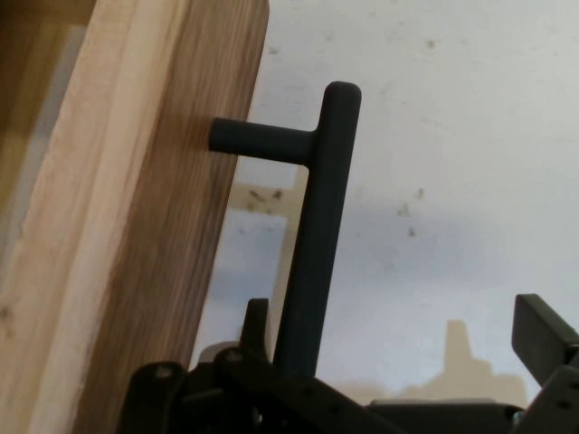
Q1. Which is at a greater distance from the camera, pixel (281, 18) or pixel (197, 344)?
[a] pixel (197, 344)
[b] pixel (281, 18)
A1. b

Q2. Which is at a greater distance from the camera, pixel (516, 15) or pixel (375, 334)?
[a] pixel (516, 15)
[b] pixel (375, 334)
A2. a

Q3. how far away is pixel (365, 387) from pixel (281, 18)
[a] 20 centimetres
[b] 113 centimetres
[c] 64 centimetres
[d] 36 centimetres
A3. a

Q4. Say the depth of pixel (532, 198).
[a] 7 centimetres
[b] 11 centimetres
[c] 17 centimetres
[d] 26 centimetres
A4. d

Q5. Could you work out the distance between pixel (197, 344) and pixel (516, 15)?
[a] 24 centimetres
[b] 14 centimetres
[c] 40 centimetres
A5. a

Q6. How far does pixel (365, 387) lie from the point of view of this shot?
[a] 88 centimetres
[b] 47 centimetres
[c] 25 centimetres
A6. c

Q7. Tell me the distance from the camera to pixel (198, 349).
[a] 41 centimetres
[b] 26 centimetres
A7. b

